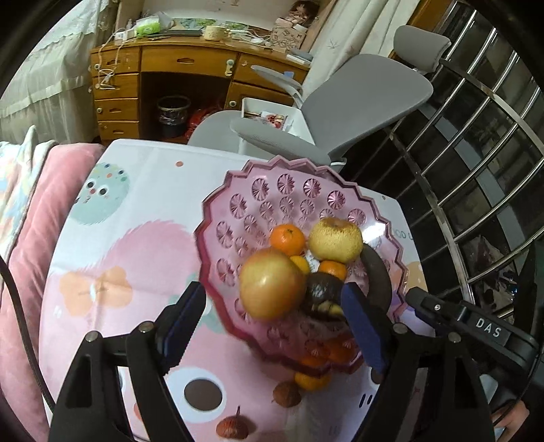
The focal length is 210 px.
I need to know which of the red-yellow apple and the grey office chair is farther from the camera. Tell me briefly.
My answer is the grey office chair.

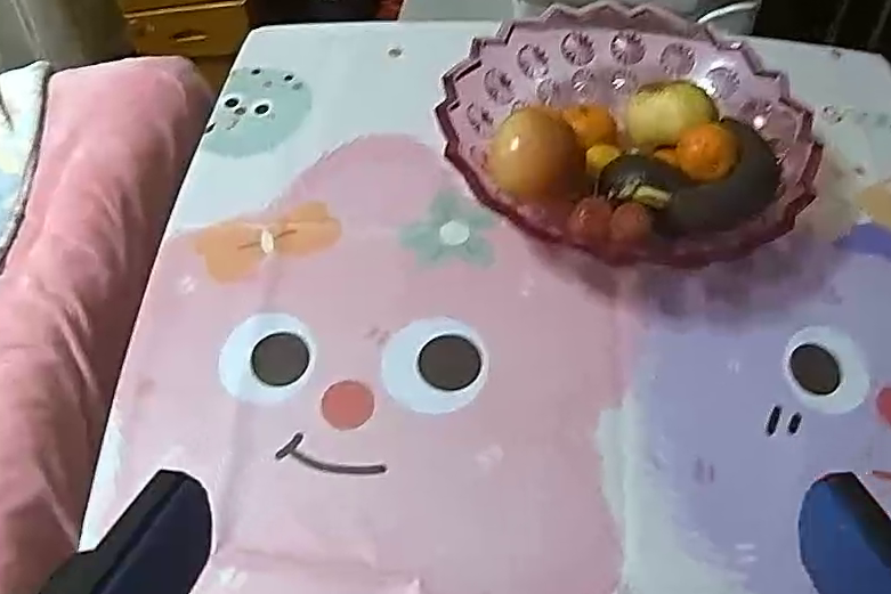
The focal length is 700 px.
I need to know which of the small table and the yellow-green apple is farther from the camera. Tell me briefly.
My answer is the yellow-green apple.

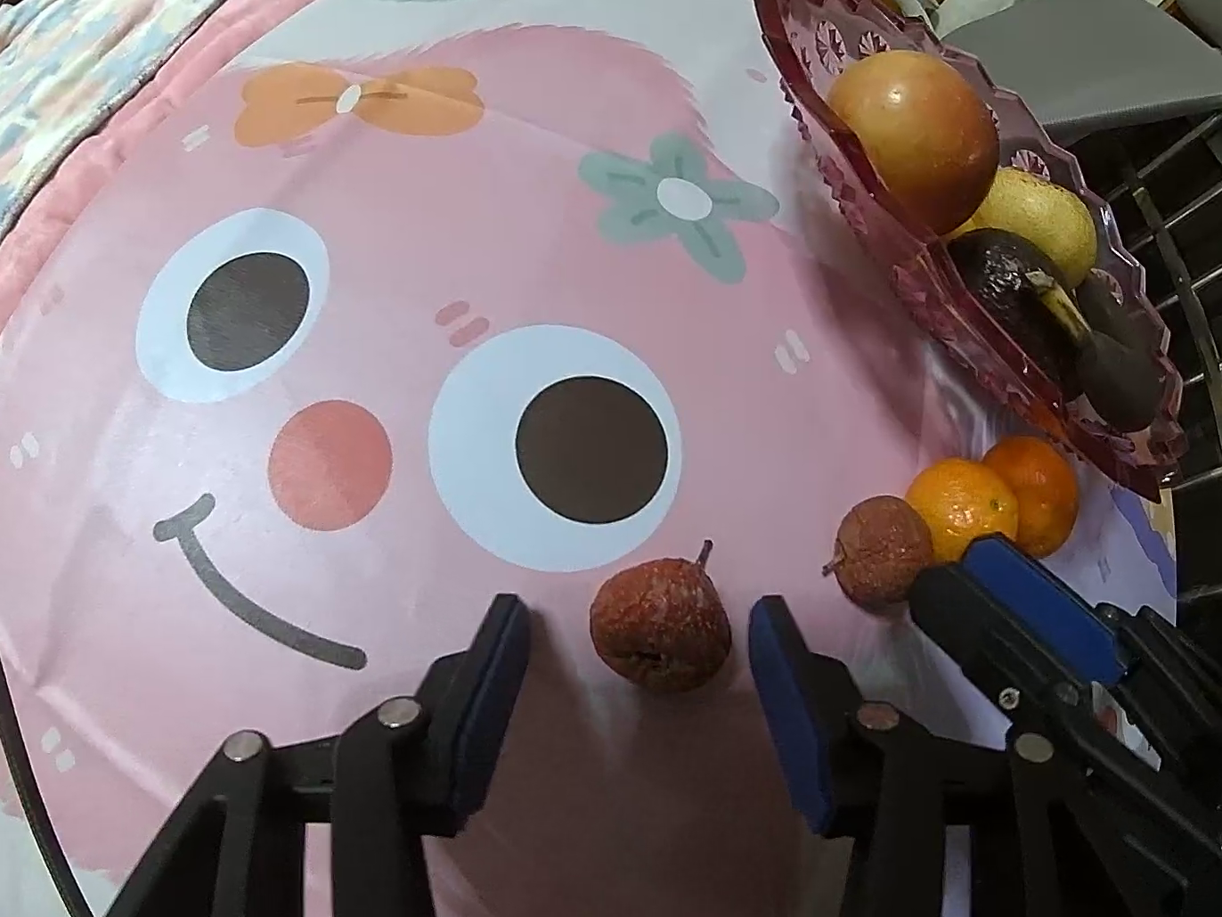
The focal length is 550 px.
I need to know which of the pink cartoon tablecloth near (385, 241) and the stemmed passion fruit is farther from the camera. Tell me briefly.
My answer is the pink cartoon tablecloth.

